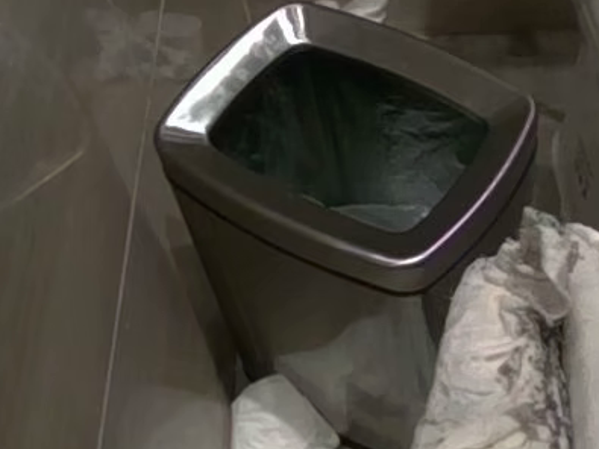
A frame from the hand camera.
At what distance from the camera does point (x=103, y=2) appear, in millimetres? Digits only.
652
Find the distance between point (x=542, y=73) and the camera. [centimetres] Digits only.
113.3
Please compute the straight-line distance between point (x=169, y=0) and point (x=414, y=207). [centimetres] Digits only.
25.7
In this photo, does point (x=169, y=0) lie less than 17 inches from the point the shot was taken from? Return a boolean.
false
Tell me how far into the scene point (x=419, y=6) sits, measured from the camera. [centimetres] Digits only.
114.5
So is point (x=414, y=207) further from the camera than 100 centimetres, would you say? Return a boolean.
false
